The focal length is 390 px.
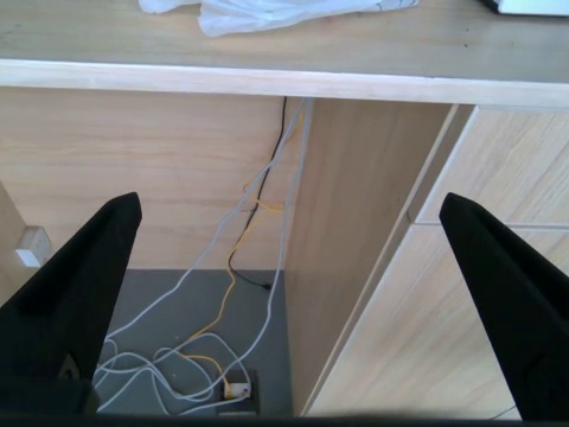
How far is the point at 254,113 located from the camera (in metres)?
0.868

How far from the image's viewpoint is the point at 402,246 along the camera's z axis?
1.329 feet

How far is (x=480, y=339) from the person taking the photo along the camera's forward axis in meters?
0.607

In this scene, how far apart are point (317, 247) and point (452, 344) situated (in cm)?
29.1

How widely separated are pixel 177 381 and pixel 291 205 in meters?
0.582

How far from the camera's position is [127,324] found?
114.6 centimetres

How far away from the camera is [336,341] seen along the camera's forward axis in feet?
2.072

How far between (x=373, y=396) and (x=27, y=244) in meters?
0.981

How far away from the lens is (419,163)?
352mm

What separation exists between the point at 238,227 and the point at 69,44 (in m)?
0.906

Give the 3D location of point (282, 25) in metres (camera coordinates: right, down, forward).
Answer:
(-0.002, -0.134, 0.280)

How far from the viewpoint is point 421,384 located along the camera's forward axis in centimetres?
74.8

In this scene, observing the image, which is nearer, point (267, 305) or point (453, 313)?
point (453, 313)

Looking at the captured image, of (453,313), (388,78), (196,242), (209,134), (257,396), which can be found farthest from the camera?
(196,242)

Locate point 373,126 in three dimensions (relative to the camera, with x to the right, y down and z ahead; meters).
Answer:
(0.108, -0.105, 0.481)

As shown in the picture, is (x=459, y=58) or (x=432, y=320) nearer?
(x=459, y=58)

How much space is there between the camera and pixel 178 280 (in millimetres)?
1243

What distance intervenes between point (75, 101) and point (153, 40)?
0.684m

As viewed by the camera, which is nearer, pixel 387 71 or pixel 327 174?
pixel 387 71

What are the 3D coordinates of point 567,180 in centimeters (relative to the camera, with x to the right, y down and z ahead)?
(24.6, -2.8, 35.0)

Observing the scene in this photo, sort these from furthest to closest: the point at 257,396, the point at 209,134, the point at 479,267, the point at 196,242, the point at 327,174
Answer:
the point at 196,242 > the point at 257,396 > the point at 209,134 > the point at 327,174 > the point at 479,267

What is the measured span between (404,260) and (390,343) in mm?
225

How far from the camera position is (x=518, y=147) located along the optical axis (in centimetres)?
31.5
